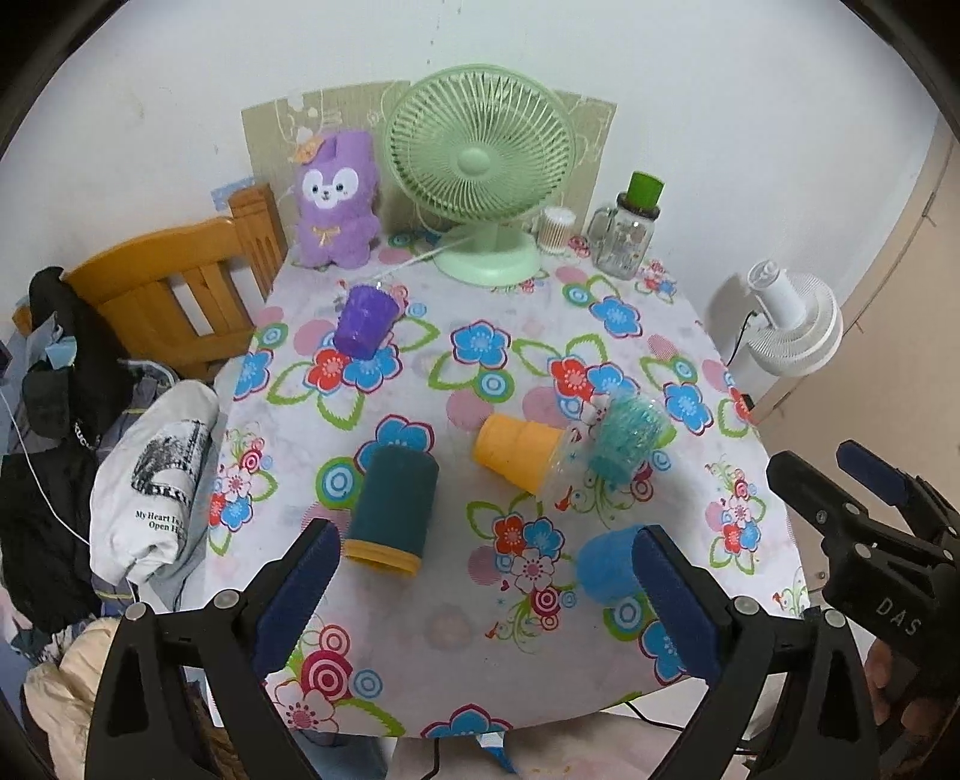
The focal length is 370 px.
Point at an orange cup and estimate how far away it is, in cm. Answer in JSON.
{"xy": [518, 452], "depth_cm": 32.4}
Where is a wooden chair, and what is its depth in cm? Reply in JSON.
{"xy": [212, 292], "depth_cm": 56.5}
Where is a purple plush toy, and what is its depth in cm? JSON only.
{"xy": [336, 199], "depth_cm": 43.8}
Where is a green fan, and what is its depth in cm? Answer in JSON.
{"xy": [480, 173], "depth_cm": 33.5}
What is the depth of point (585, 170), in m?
0.525
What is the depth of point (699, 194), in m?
0.556
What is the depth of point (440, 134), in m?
0.298
